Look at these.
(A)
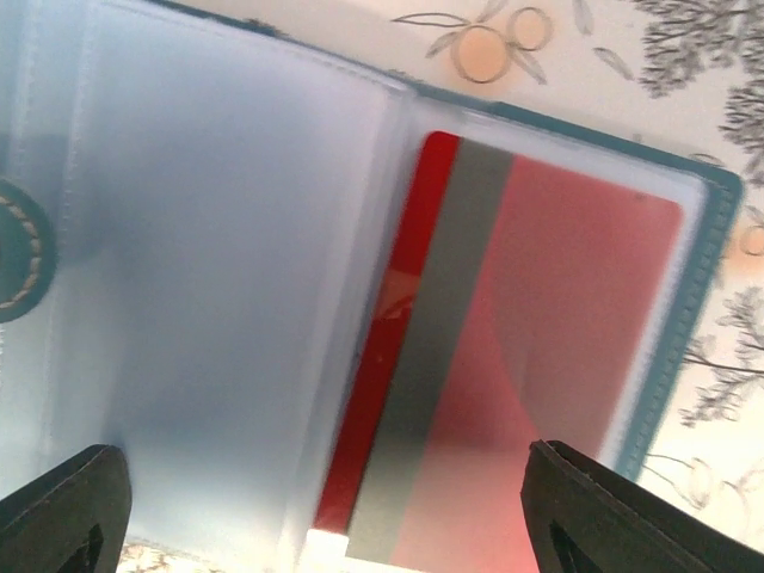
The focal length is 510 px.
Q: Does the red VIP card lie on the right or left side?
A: right
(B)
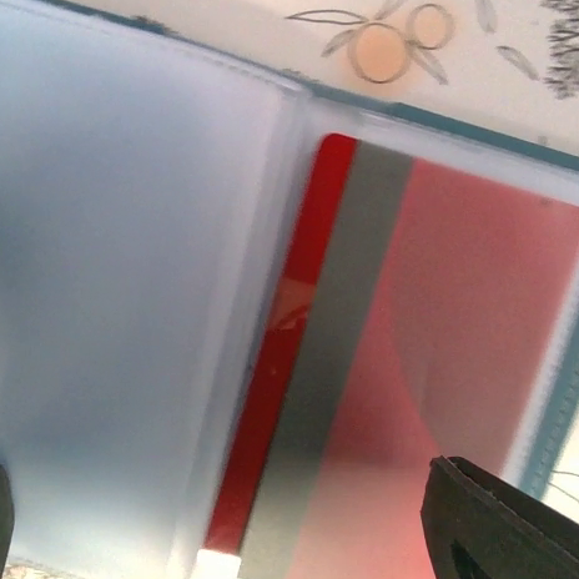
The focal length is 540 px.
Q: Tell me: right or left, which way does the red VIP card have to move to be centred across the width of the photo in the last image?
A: left
